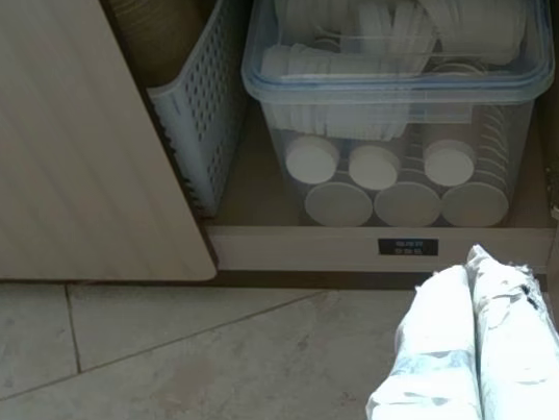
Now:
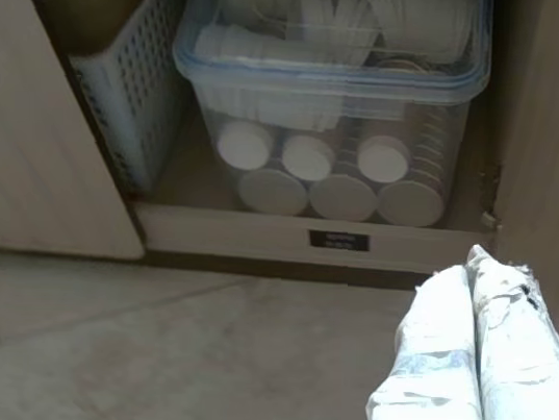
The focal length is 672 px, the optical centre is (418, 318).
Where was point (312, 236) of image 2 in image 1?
[381, 244]
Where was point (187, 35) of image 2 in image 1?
[253, 58]
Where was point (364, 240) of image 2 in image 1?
[433, 244]
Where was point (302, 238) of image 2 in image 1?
[371, 247]
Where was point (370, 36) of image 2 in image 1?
[428, 43]
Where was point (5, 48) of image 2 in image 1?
[88, 85]
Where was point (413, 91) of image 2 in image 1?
[482, 92]
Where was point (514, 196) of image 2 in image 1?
out of view
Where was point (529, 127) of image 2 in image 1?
out of view
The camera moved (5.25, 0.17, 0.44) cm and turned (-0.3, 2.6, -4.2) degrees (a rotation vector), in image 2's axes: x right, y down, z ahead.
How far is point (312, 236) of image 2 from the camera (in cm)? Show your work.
Same point in image 1: (381, 244)
Lens distortion: small
With the camera's turn undone = (381, 244) rotated by (0.3, -2.6, 4.2) degrees = (356, 237)
Shift in x = 356 - 312 = 44 px
Pixels from centre = 356 - 418 = -62 px
Depth = (focal length * move right - pixels from centre * move ahead) / shift = (672 * 5.25 - (-62) * 0.44) / 44 = (3528 - (-27.28)) / 44 = 3555.28 / 44 = 80.8 cm
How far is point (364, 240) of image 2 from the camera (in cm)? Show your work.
Same point in image 1: (433, 244)
Lens distortion: small
With the camera's turn undone = (433, 244) rotated by (0.3, -2.6, 4.2) degrees = (408, 241)
Shift in x = 408 - 364 = 44 px
Pixels from centre = 408 - 418 = -10 px
Depth = (focal length * move right - pixels from centre * move ahead) / shift = (672 * 5.25 - (-10) * 0.44) / 44 = (3528 - (-4.4)) / 44 = 3532.4 / 44 = 80.3 cm
